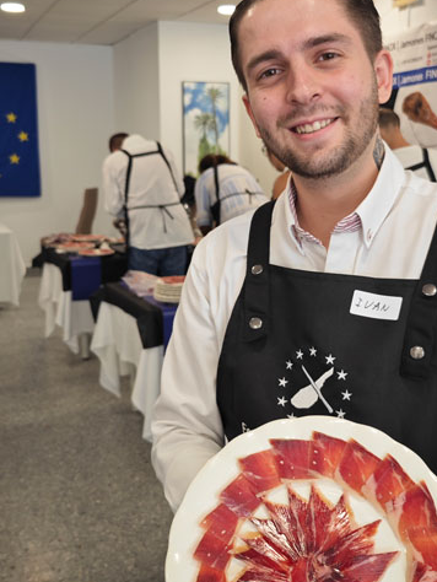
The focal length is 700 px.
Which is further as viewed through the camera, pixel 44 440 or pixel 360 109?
pixel 44 440

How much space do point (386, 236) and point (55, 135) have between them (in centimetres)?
853

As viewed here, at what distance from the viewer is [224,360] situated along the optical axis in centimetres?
97

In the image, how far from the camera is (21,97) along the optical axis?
28.1ft

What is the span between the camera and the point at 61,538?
2753 mm

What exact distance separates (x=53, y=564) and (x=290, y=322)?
203cm

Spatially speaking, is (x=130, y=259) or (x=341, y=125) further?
(x=130, y=259)

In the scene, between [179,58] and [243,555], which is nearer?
[243,555]

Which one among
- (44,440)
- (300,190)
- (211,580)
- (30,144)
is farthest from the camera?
(30,144)

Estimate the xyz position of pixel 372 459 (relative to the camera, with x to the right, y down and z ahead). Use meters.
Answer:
(0.16, 0.18, 0.74)

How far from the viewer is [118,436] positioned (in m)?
3.75

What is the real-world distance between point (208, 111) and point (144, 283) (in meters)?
3.76

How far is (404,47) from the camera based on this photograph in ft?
16.6

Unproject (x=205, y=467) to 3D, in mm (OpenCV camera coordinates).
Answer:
(-14, 193, 775)

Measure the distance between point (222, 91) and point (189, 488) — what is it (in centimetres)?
698

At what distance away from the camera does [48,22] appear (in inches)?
286

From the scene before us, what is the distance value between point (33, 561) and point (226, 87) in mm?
5773

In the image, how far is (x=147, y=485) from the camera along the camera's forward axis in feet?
10.4

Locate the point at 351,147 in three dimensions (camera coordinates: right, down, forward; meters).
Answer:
(0.17, -0.19, 0.90)

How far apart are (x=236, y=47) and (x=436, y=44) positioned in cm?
433

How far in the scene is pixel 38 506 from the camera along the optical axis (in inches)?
118

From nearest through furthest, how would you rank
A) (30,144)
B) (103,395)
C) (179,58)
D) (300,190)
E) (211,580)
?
(211,580) < (300,190) < (103,395) < (179,58) < (30,144)

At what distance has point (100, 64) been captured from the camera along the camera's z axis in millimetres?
8895
